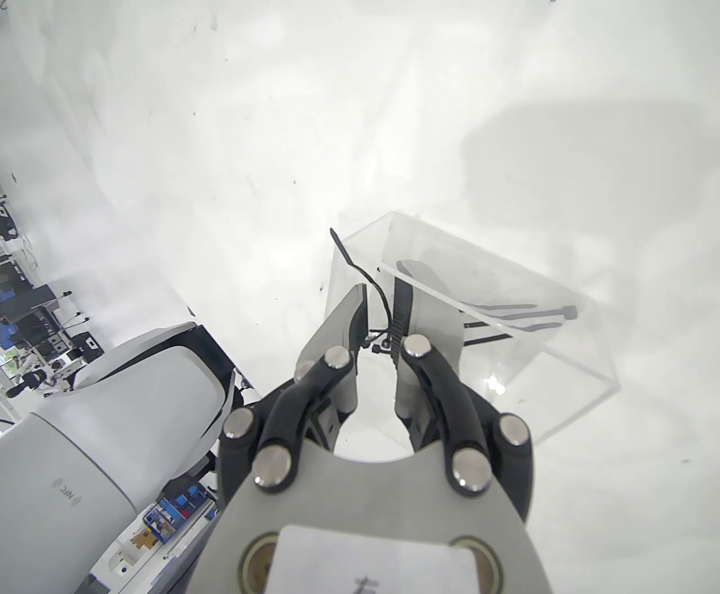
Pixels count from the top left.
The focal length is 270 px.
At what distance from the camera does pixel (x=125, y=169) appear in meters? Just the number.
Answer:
0.208
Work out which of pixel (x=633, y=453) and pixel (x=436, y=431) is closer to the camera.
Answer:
pixel (x=436, y=431)
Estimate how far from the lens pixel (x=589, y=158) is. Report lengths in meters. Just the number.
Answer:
0.079
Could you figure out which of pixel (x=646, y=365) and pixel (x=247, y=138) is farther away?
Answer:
pixel (x=247, y=138)
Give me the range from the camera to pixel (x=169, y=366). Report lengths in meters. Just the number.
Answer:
0.420
